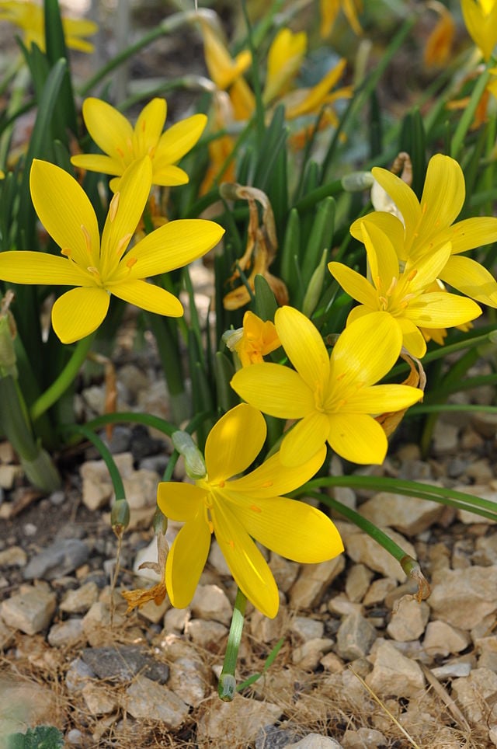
What's the range from the camera to the green stem at <232, 649>?
Options: 320mm | 168mm
320mm
What's the range from the camera to the yellow flower in shade at <243, 514>?
Options: 202mm | 507mm | 320mm | 802mm
320mm
What's the range from the camera to the yellow petal at <124, 215>?
Options: 154mm | 331mm
331mm
What's the range from the camera to the gray stone at <124, 663>?
Options: 354mm | 169mm
354mm
